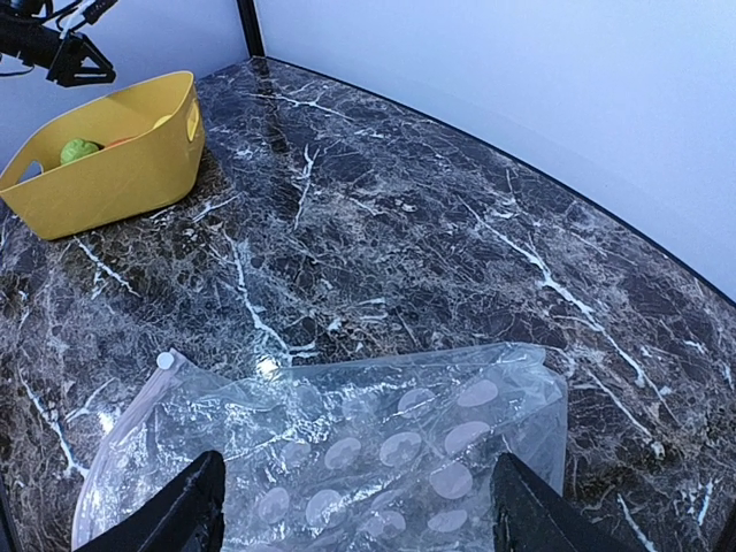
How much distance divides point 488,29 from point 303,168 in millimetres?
303

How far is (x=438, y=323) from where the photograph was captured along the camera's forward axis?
1.096 ft

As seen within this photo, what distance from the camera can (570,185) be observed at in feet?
1.50

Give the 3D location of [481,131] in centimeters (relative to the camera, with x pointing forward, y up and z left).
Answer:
(52.7, 21.0, -18.0)

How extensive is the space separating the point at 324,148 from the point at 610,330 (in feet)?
1.35

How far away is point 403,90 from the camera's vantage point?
0.60 meters

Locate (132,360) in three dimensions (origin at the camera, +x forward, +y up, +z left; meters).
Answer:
(0.333, -0.080, 0.216)

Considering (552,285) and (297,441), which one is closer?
(297,441)

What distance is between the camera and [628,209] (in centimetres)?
40.2

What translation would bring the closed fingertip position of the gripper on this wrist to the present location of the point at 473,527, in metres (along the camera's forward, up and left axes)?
(0.130, -0.118, -0.079)

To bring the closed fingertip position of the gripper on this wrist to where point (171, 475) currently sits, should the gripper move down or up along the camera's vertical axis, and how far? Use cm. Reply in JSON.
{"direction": "down", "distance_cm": 10.4}

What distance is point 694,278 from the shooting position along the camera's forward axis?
1.092ft

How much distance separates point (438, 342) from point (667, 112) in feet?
1.13

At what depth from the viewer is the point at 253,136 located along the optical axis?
56.0 cm

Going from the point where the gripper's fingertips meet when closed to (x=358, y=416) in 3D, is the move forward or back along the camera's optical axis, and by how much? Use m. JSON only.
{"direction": "forward", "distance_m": 0.177}

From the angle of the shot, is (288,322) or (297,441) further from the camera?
(288,322)

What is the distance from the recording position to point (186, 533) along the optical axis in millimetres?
71

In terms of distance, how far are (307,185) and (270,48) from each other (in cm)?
58.0

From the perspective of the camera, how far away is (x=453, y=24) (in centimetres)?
44.7

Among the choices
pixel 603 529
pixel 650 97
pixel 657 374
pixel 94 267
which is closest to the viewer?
pixel 603 529

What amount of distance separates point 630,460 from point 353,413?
226 mm

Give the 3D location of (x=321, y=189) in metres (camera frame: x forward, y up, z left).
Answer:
(0.462, 0.105, 0.043)

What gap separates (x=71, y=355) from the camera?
0.34 meters

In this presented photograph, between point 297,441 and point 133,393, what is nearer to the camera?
point 297,441

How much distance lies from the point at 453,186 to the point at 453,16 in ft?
0.80

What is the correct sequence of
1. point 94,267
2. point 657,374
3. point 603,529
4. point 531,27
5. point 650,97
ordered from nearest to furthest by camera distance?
point 603,529
point 657,374
point 650,97
point 531,27
point 94,267

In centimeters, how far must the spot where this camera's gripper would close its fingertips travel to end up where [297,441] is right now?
18.9
